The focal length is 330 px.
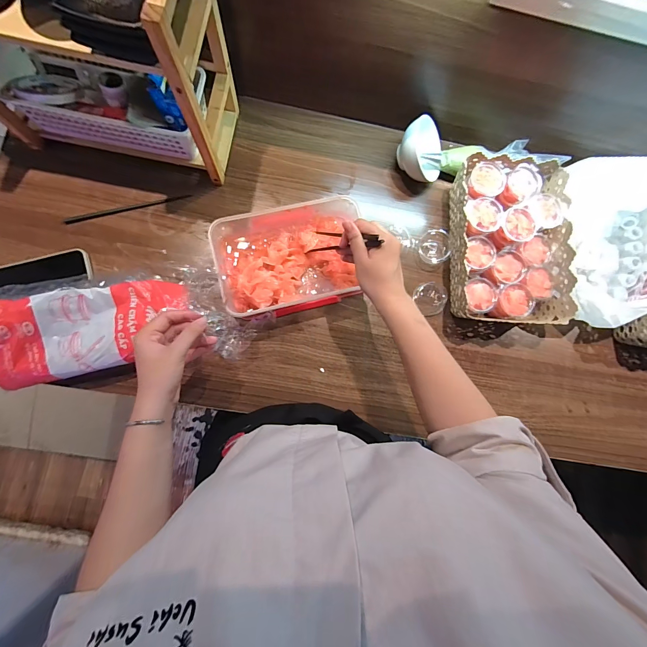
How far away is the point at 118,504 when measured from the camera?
0.356 meters

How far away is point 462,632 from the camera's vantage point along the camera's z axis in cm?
16.0

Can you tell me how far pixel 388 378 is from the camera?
0.606 m

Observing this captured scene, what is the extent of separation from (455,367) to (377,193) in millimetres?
406

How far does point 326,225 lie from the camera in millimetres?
602

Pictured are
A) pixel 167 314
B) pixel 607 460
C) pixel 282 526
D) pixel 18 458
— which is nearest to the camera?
pixel 282 526

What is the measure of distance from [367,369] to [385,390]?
0.052 metres

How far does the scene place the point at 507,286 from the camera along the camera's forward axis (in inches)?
22.56

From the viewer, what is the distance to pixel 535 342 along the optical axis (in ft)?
2.083

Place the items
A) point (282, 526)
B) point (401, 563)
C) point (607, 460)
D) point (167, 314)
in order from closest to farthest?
point (401, 563) < point (282, 526) < point (167, 314) < point (607, 460)

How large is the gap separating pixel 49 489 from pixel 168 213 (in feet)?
4.519

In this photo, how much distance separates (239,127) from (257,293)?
13.63 inches

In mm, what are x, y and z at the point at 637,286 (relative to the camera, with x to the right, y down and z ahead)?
(569, -67, 594)

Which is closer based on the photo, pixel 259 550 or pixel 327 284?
pixel 259 550

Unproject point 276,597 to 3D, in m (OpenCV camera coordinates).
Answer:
(-0.025, 0.147, 0.175)

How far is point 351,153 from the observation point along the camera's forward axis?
649mm

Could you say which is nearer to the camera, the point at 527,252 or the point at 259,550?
the point at 259,550

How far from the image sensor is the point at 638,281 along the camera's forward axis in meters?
0.594

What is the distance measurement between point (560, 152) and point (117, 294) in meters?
0.848

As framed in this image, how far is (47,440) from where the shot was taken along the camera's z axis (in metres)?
1.309

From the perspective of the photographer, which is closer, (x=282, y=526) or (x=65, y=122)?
(x=282, y=526)

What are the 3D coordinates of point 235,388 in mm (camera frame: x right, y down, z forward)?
(-153, 114, 569)

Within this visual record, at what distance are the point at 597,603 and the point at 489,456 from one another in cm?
16.2
